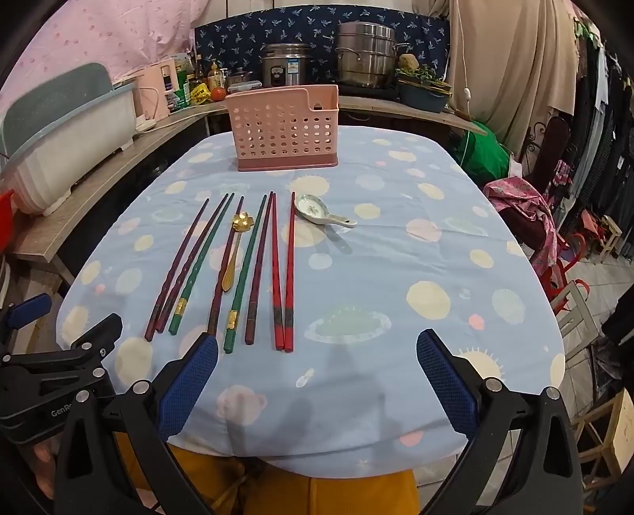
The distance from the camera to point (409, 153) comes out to 474 mm.
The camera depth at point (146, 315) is 213 mm.
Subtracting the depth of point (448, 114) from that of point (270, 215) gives -514 mm.
